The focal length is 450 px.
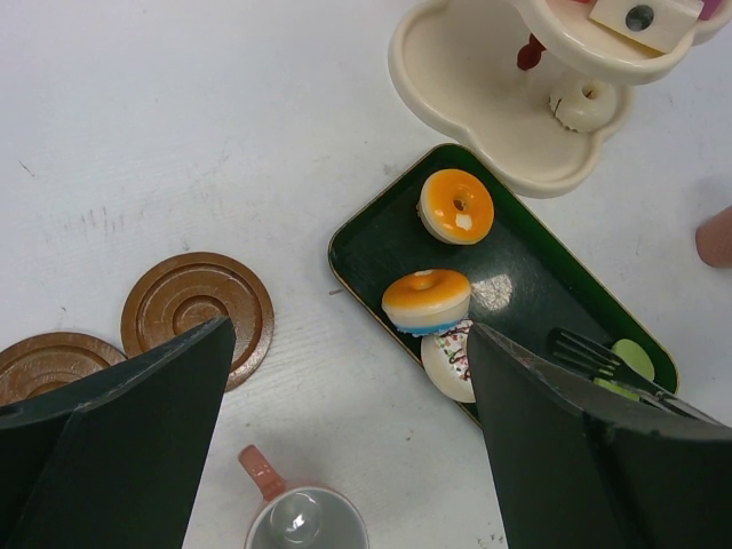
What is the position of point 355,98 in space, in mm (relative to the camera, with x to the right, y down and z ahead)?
(-8, -172, 427)

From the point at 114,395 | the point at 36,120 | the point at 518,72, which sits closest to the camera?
the point at 114,395

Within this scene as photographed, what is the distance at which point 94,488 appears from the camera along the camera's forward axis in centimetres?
7.5

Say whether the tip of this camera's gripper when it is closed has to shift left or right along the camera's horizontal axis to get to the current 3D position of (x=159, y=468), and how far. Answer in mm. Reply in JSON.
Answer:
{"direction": "left", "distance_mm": 40}

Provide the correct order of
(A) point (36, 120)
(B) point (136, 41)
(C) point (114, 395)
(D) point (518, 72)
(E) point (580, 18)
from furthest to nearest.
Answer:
(D) point (518, 72) > (B) point (136, 41) > (A) point (36, 120) > (E) point (580, 18) > (C) point (114, 395)

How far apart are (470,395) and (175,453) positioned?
25.5 centimetres

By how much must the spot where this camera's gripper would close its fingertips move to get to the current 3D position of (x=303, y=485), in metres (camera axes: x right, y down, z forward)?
(-0.029, 0.099, 0.104)

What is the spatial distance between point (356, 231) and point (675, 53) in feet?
0.877

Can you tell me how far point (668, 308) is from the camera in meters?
0.449

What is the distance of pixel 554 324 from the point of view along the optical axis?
409 mm

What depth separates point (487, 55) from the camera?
18.44 inches

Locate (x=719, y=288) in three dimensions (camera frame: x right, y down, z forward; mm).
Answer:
(378, 9, 472)

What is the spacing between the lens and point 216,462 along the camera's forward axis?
0.318 m

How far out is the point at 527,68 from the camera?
0.463m

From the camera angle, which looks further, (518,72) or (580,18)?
(518,72)

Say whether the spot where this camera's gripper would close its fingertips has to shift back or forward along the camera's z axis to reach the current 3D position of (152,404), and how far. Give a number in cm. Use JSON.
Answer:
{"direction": "back", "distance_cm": 5.4}

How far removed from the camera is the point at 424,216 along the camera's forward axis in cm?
37.8

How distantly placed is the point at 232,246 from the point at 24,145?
0.579 ft

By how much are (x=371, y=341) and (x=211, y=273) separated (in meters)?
0.137

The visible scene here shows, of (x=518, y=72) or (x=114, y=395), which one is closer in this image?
(x=114, y=395)

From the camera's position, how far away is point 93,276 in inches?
13.06

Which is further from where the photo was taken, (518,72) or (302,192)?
(518,72)

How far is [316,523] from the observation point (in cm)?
29.5

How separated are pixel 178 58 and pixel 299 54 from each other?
0.355ft

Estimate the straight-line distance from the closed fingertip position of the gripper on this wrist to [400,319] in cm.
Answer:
18.6

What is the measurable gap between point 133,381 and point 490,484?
0.338m

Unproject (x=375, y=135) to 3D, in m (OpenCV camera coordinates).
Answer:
(0.011, -0.135, 0.421)
